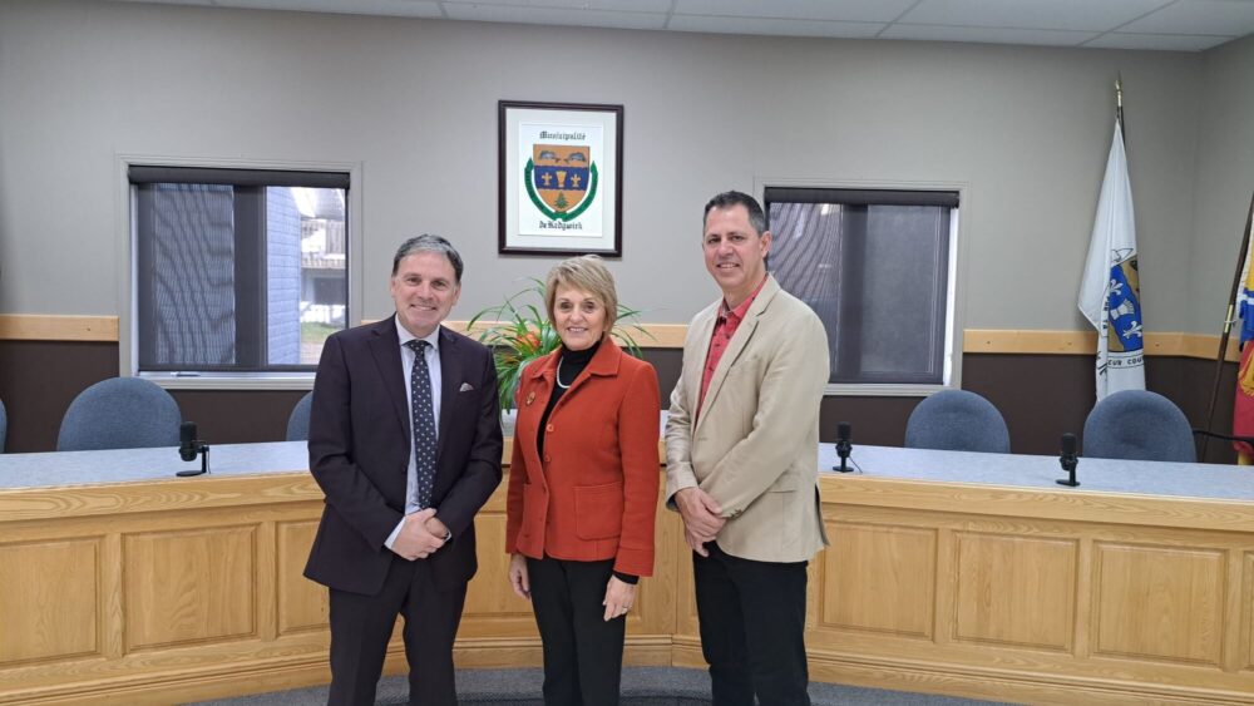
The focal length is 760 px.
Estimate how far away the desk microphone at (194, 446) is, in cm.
240.4
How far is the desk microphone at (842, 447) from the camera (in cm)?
263.9
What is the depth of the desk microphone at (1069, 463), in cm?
242.6
